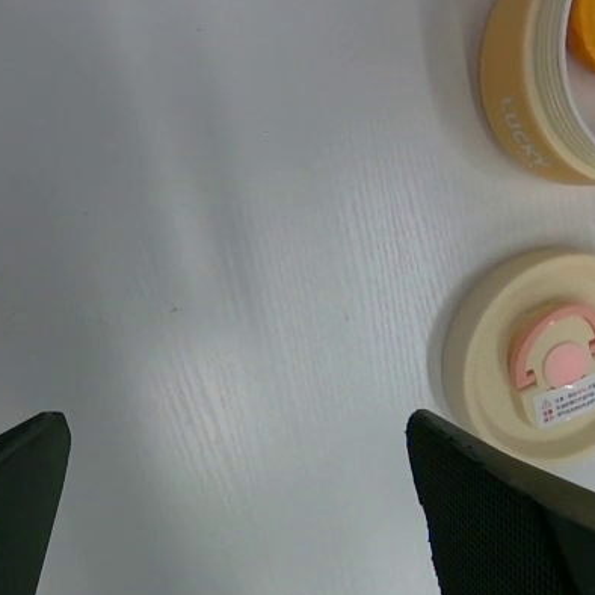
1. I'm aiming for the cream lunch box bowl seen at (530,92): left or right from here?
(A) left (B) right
B
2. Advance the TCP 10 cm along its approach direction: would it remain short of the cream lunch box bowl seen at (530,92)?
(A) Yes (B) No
A
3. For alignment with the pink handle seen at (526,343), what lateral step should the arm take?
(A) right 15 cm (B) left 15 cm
A
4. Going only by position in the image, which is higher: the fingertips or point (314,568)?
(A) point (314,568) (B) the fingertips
B
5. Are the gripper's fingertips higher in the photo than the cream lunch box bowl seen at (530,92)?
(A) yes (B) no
B
